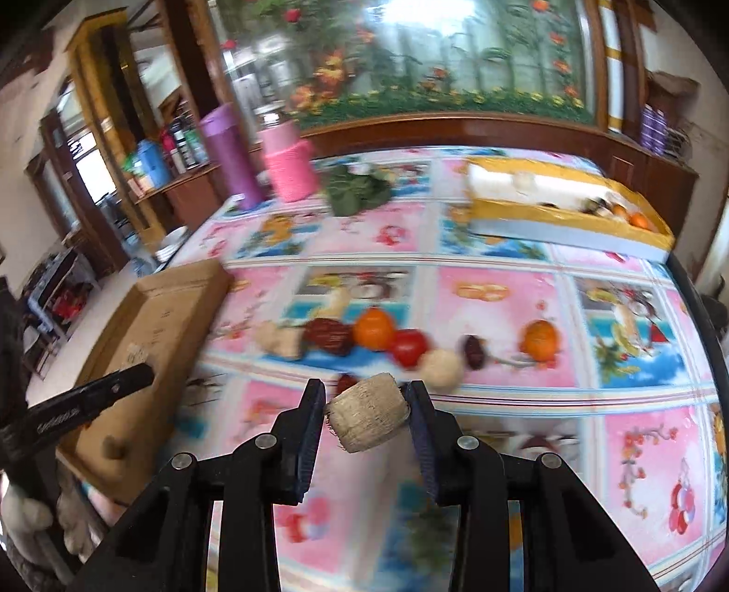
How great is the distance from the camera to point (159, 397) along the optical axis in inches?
7.67

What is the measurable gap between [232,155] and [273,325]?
39.3 centimetres

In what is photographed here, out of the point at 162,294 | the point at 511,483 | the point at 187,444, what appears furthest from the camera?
the point at 162,294

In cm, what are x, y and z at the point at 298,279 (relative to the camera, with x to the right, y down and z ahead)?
(-7.3, -1.9, 31.3)

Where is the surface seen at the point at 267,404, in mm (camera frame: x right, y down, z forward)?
(-77, 86, 207)

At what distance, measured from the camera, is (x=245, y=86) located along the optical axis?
1.101 metres

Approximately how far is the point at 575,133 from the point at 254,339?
54.65 inches

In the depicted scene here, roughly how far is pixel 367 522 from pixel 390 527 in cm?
1.4

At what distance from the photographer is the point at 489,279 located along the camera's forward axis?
0.256 meters

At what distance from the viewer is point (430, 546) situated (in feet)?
0.372

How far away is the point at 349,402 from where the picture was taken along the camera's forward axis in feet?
0.358

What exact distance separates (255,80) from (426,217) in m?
1.406

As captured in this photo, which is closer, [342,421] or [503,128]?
[342,421]

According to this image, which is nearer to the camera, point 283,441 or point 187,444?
point 283,441

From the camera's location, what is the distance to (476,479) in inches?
2.24

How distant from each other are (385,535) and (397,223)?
331mm

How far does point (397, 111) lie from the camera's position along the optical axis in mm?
1088

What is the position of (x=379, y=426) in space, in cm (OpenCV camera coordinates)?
(0.6, 5.1, 10.3)

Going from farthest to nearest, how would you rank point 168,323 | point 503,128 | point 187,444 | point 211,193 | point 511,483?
point 211,193 > point 503,128 > point 168,323 > point 187,444 > point 511,483

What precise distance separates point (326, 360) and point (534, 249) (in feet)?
0.815

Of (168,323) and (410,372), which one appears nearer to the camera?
(410,372)

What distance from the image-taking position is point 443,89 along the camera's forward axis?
980 mm

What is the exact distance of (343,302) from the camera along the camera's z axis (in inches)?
10.73
